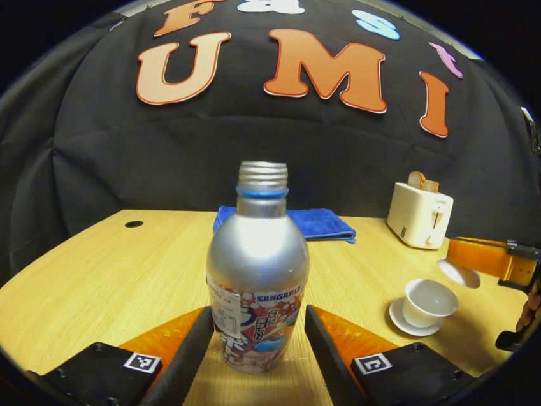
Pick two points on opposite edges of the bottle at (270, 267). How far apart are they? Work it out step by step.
Actual size ≈ 5.1 cm
Opposite edges: (207, 267), (308, 267)
Size in pixels = 308 - 207 = 101 px
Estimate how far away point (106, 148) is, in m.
0.436
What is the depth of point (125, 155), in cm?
45.5
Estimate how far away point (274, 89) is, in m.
0.386
